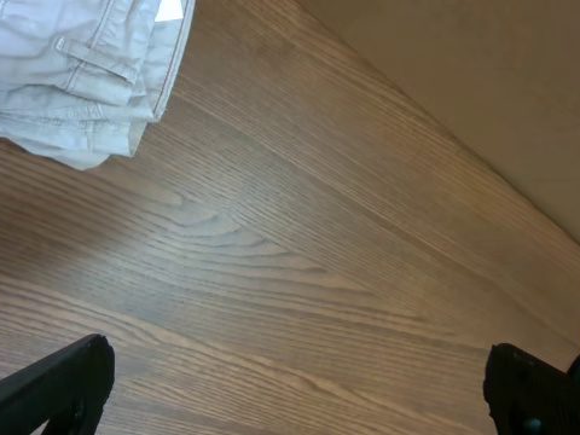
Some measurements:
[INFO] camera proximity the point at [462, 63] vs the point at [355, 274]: the point at [462, 63]
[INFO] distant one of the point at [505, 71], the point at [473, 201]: the point at [473, 201]
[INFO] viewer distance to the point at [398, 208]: 51.5 centimetres
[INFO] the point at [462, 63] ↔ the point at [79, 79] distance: 36.7 centimetres
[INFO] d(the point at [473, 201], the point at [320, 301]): 29.3 centimetres
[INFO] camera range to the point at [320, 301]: 46.6 centimetres
